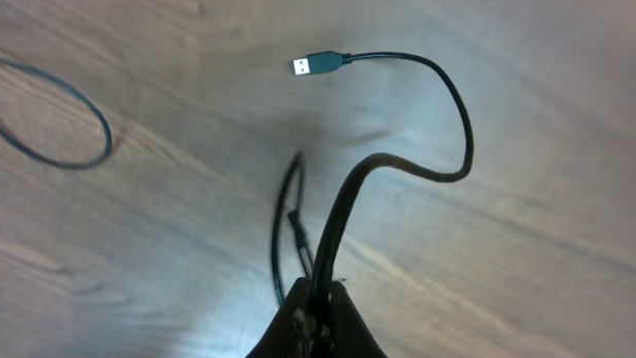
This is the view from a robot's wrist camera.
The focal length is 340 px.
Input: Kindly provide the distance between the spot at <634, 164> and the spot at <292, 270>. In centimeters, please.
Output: Approximately 35.5 centimetres.
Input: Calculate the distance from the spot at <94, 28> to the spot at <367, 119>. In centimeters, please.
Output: Roughly 25.6 centimetres.
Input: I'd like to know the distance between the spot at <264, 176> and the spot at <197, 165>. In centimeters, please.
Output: roughly 6.3 centimetres
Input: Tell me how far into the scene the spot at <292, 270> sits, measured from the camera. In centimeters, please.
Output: 33.7 centimetres.
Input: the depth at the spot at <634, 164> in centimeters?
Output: Looks like 32.5 centimetres.
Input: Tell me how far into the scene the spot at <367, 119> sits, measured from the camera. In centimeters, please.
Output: 31.4 centimetres or so.
